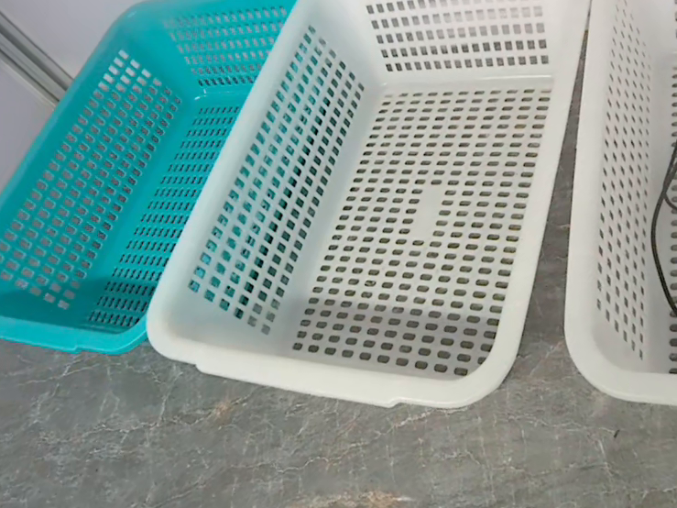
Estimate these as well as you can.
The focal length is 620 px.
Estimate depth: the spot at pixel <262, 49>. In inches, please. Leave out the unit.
26.3
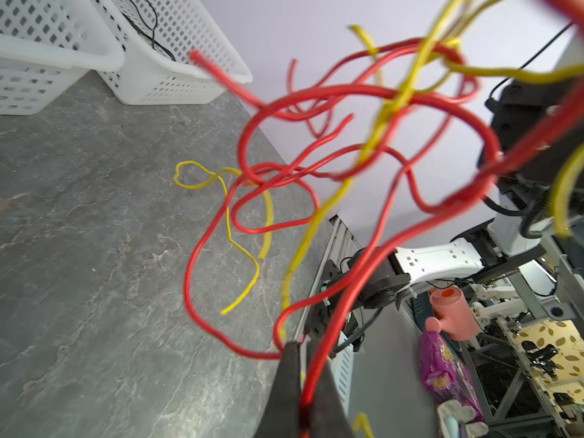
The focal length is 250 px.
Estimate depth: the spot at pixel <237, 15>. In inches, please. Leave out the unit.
24.7
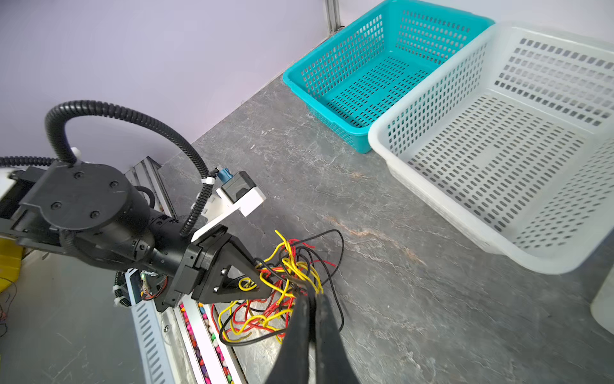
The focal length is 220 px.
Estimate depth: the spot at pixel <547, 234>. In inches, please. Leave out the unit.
10.2
